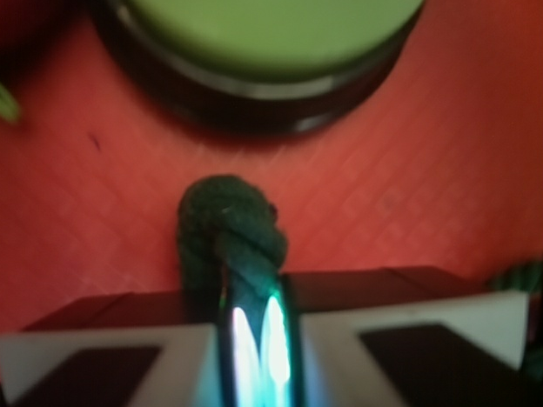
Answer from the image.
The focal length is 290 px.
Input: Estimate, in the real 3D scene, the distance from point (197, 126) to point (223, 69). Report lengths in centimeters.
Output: 2.9
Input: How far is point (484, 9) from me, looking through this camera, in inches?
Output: 3.7
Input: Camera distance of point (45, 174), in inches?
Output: 2.8
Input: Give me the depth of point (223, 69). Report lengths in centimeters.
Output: 5.2
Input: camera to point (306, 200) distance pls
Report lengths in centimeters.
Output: 8.5
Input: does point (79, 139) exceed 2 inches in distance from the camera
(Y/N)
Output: Y
